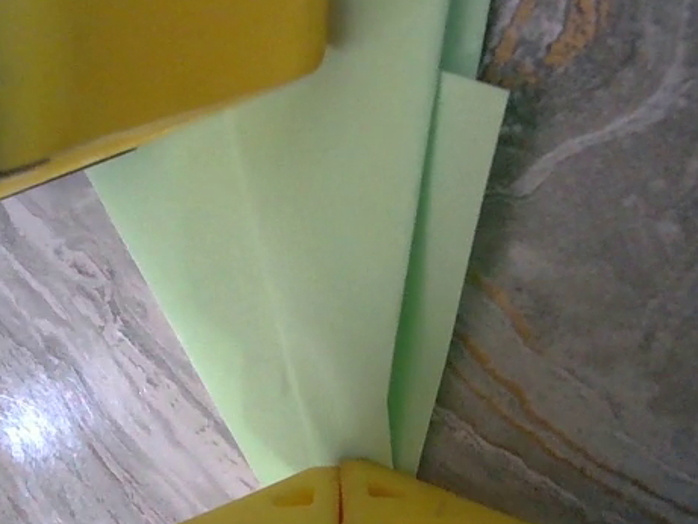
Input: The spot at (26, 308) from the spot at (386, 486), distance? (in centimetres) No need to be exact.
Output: 10 centimetres
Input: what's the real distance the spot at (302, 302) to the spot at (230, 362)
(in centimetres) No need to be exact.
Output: 2 centimetres
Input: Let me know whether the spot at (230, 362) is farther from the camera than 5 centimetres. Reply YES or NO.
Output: YES
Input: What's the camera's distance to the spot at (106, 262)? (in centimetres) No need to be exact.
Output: 11 centimetres
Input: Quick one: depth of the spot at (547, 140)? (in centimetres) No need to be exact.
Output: 7 centimetres
